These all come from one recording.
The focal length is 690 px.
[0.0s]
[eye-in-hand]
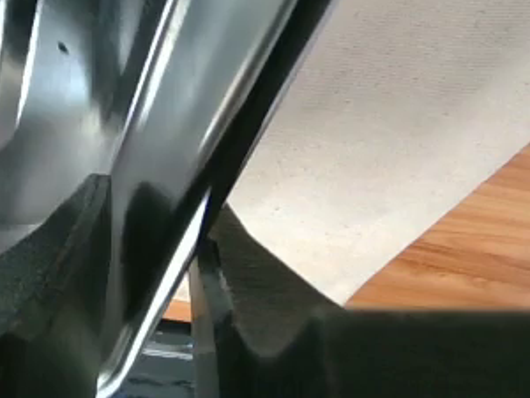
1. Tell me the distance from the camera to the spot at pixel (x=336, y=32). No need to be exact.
Around 14 cm.
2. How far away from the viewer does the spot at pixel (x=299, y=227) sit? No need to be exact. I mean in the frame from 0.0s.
Around 20 cm.
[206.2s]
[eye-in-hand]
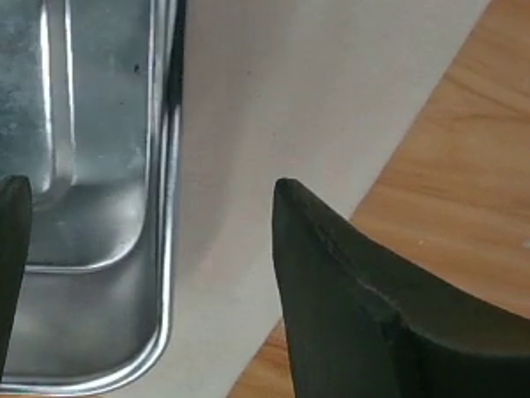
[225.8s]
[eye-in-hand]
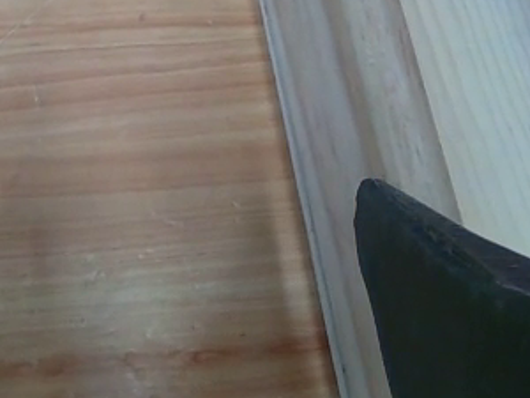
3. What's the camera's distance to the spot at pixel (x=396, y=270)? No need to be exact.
Around 13 cm.
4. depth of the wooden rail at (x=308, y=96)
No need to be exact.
Around 20 cm.
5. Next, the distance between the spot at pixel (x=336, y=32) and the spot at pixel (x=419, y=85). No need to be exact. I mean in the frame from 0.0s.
Around 3 cm.
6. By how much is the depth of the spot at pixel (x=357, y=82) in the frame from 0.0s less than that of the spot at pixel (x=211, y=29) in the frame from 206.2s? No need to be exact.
3 cm.
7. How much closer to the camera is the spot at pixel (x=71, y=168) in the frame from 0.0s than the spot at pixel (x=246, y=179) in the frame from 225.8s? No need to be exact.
4 cm.
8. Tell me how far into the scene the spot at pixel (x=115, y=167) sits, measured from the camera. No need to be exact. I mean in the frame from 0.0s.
Around 17 cm.
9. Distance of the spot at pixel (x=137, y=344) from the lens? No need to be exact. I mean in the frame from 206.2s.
Around 21 cm.
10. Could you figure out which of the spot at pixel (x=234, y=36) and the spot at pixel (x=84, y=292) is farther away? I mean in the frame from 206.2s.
The spot at pixel (x=84, y=292).
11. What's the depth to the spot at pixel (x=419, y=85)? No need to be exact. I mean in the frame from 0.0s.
Around 16 cm.
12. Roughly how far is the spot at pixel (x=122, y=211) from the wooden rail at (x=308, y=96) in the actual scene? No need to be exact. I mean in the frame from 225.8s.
Around 6 cm.
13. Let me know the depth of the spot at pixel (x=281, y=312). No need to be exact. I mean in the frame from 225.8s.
Around 20 cm.
